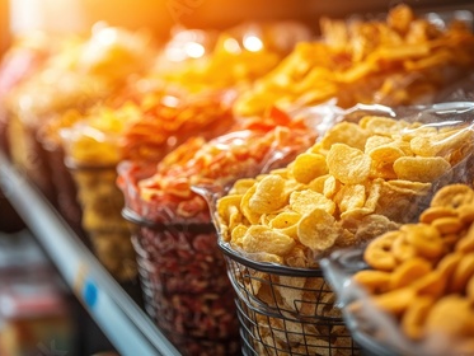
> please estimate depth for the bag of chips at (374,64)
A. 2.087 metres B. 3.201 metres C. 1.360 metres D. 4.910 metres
C
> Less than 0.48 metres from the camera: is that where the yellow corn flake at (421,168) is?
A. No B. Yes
A
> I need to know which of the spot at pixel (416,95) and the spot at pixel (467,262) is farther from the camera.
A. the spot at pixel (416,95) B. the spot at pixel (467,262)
A
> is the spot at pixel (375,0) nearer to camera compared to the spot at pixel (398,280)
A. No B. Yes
A
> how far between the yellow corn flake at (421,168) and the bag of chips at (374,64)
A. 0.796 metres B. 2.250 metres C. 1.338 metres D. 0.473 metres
D
